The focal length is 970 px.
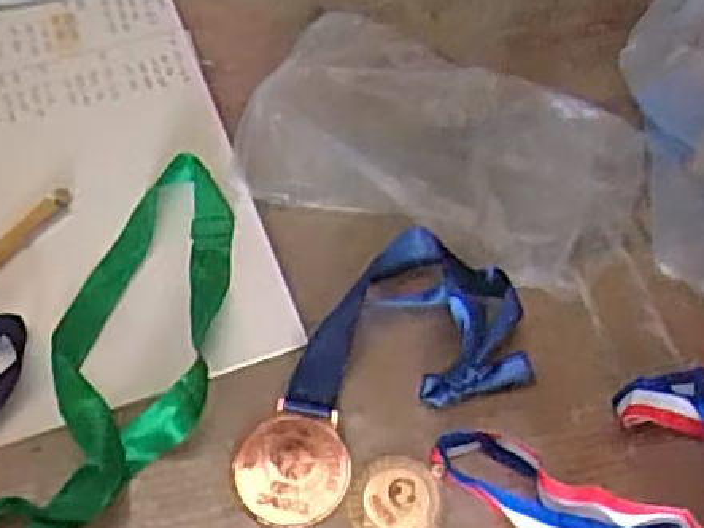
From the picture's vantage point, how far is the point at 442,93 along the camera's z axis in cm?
65.6

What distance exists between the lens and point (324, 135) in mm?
628

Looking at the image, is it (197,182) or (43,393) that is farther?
(197,182)

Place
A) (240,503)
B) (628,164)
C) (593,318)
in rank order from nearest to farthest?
(240,503), (593,318), (628,164)

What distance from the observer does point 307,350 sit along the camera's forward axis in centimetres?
55.3

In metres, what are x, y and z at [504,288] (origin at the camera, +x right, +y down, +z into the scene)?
(0.088, 0.014, 0.560)

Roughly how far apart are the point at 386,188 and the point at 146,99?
0.197m

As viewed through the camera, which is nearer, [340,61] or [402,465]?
[402,465]

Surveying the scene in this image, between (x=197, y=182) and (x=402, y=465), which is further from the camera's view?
(x=197, y=182)

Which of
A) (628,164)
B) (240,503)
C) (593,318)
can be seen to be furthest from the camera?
(628,164)

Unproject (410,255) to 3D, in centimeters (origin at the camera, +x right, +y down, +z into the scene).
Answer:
(3.5, -0.5, 57.8)

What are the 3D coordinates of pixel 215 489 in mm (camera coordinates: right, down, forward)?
(-72, 119, 512)

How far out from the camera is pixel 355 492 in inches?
20.38

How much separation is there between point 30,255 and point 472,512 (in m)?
0.330

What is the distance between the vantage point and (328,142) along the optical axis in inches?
24.61

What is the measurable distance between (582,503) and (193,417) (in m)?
0.206

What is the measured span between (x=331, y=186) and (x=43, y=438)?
0.231m

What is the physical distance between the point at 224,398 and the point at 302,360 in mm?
49

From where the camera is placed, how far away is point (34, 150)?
66.7 centimetres

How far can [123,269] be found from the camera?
587 millimetres

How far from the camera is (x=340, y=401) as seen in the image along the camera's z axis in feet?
1.756

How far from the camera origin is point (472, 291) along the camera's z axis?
0.556 meters

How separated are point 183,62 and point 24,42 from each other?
122mm
